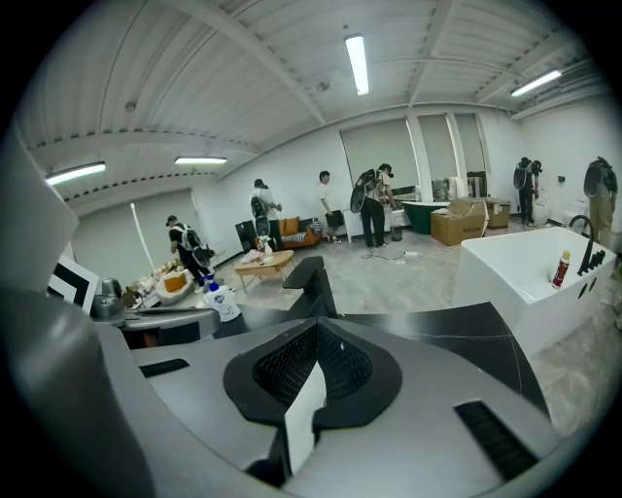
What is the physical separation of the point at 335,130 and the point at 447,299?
11.988 feet

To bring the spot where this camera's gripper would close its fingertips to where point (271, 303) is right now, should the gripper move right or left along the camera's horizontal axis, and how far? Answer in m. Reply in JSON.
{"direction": "left", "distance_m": 0.583}

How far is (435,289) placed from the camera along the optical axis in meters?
1.197

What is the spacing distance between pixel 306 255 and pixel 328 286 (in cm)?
276.1

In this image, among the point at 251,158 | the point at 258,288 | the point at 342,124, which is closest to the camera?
the point at 258,288

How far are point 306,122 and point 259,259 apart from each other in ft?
10.038

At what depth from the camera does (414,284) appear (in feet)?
4.504

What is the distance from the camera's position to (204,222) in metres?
3.598

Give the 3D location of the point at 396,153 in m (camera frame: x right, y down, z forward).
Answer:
(1.673, -2.067, 2.672)

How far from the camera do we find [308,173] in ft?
10.852

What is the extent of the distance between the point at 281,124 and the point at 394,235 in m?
3.240

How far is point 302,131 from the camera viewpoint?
2.793 meters

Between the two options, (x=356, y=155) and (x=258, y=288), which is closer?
(x=258, y=288)

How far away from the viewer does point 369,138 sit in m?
2.717

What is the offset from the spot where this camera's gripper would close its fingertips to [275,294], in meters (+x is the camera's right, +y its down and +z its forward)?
(-0.589, 0.579, 1.804)

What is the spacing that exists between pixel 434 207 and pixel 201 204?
222.11 inches

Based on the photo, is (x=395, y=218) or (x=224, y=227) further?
(x=224, y=227)

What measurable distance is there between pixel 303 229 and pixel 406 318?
3.476 meters

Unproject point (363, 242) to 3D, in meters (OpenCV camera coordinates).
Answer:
(0.897, -0.105, 2.878)

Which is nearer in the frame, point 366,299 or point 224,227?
point 366,299

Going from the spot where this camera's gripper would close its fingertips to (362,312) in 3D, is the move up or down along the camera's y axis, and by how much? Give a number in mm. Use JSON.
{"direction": "down", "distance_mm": 537}

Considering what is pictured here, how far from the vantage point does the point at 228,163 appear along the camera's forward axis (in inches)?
140.98

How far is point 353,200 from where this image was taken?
236.2cm

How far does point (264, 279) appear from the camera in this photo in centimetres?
240.4

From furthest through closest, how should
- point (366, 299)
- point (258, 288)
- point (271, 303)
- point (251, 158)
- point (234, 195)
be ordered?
point (234, 195) → point (251, 158) → point (258, 288) → point (271, 303) → point (366, 299)

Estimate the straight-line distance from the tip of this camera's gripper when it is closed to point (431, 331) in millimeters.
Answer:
286

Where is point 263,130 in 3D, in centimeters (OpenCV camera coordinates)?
(-118.3, -250.2, 254.5)
